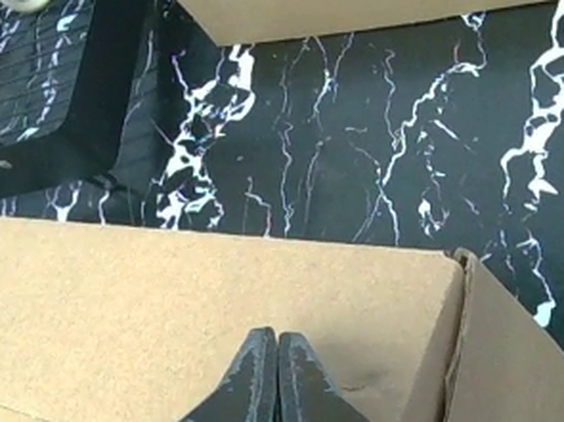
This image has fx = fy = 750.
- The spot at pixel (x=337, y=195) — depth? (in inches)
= 16.0
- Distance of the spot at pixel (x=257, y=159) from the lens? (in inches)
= 17.6
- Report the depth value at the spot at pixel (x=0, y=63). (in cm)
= 63.5
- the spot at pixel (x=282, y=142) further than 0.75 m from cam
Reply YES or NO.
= NO
